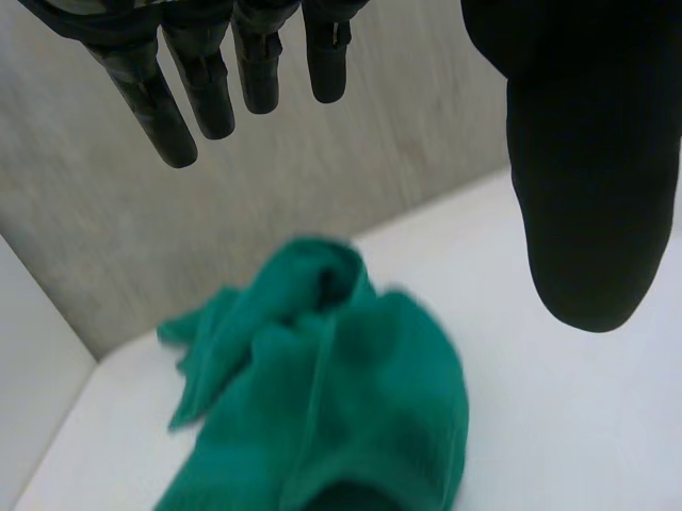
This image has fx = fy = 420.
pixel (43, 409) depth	483 mm.
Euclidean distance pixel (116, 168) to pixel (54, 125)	88 mm.
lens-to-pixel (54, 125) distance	547 mm.
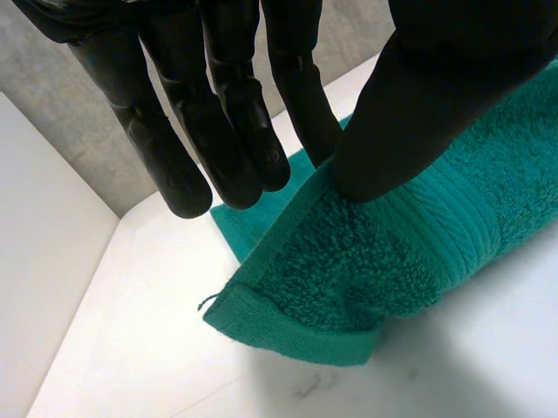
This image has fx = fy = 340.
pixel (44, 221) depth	478 mm.
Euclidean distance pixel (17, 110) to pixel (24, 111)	21 mm.
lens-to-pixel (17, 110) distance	568 mm.
